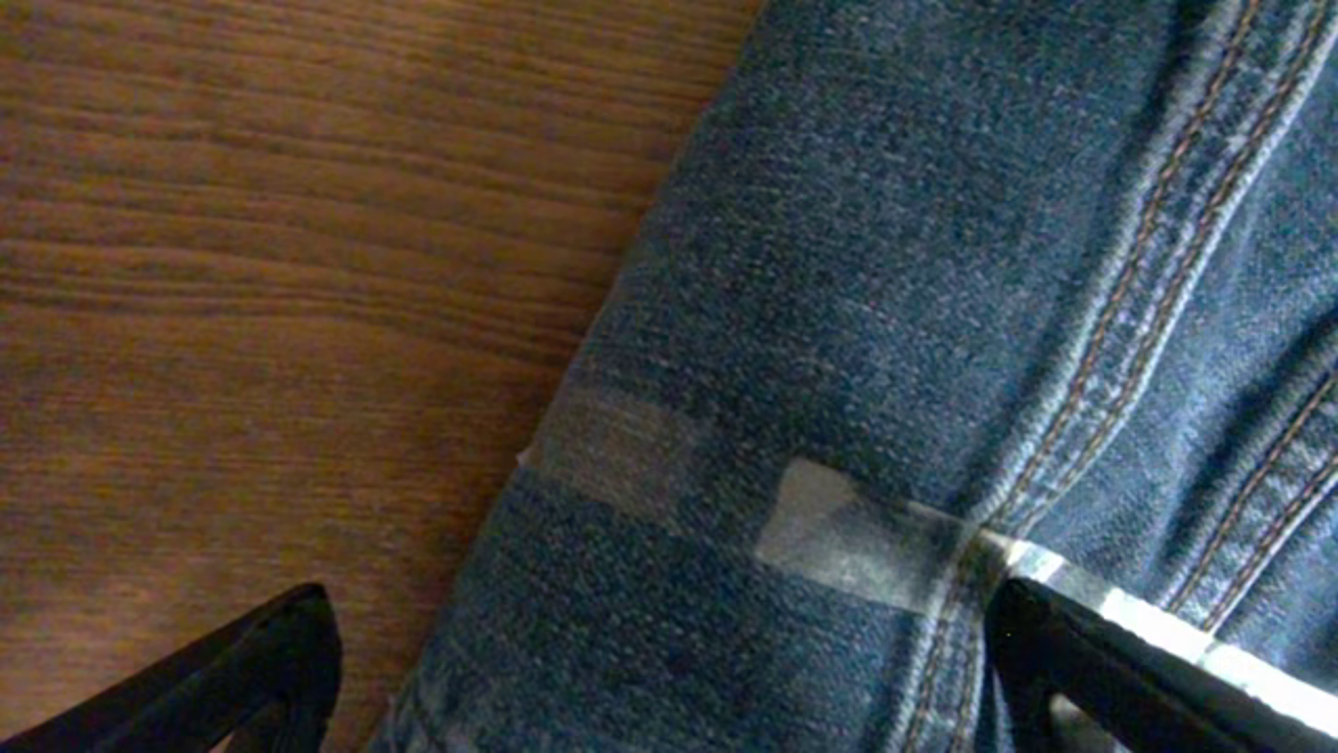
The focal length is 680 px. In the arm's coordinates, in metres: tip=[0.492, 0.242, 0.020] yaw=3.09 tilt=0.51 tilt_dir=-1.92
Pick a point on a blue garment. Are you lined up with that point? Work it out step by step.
Blue garment: at (969, 323)
Going straight down, the gripper lands at: (662, 616)
Error right in the picture ≈ 0.047 m
Error up in the picture ≈ 0.042 m
Picture right, in the arm's axes = (cos(yaw), sin(yaw)) = (cos(3.09), sin(3.09)) = (-0.999, 0.052)
Picture up, in the arm's axes = (-sin(yaw), cos(yaw)) = (-0.052, -0.999)
Move = error right * picture right + error up * picture up = 0.047 * (-0.999, 0.052) + 0.042 * (-0.052, -0.999) = (-0.049, -0.040) m
Target = tip + move = (0.492, 0.242) + (-0.049, -0.040) = (0.443, 0.202) m
Distance to move = sqrt((-0.049)^2 + (-0.040)^2) = 0.063 m
Lined up (within 0.02 m)? 0.063 >= 0.02, so no
